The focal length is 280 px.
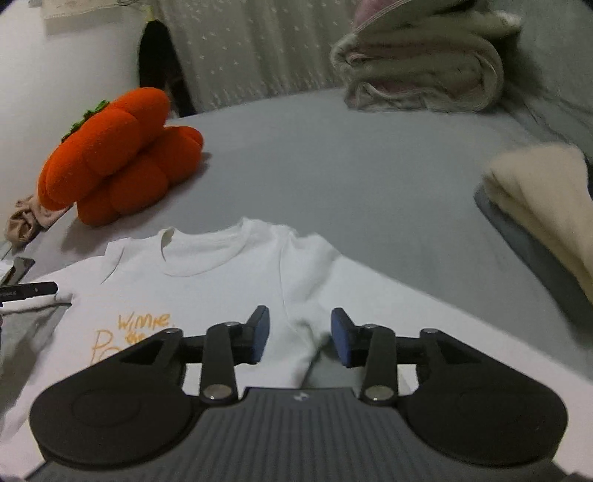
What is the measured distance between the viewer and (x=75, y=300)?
0.958 feet

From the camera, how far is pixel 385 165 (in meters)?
0.399

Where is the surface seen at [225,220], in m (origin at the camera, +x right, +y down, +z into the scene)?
(-0.105, -0.039, 0.374)

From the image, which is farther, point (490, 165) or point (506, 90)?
point (506, 90)

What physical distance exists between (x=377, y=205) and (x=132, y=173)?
40.4cm

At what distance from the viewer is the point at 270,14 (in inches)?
52.37

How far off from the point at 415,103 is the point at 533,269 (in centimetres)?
58.1

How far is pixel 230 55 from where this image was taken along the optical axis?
1.535m

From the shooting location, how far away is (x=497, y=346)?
0.502 ft

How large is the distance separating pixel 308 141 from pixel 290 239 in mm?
338

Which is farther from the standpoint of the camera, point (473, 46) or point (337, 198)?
point (473, 46)

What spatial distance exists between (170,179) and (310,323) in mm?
406

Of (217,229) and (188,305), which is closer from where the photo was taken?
(188,305)

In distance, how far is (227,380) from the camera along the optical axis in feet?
0.202

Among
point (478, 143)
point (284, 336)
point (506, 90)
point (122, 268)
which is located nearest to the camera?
point (284, 336)

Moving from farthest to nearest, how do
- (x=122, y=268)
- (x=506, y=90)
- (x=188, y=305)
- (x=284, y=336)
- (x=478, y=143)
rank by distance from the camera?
(x=506, y=90) → (x=478, y=143) → (x=122, y=268) → (x=188, y=305) → (x=284, y=336)

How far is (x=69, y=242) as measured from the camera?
1.500ft

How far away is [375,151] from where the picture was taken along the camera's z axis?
44.8cm

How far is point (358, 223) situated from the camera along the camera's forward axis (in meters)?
0.306

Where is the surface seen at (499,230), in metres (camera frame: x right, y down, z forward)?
(0.210, -0.019, 0.237)

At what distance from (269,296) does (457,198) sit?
9.96 inches

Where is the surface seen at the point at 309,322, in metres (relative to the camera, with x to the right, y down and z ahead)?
(0.007, 0.059, 0.212)

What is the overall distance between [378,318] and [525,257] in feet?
0.529
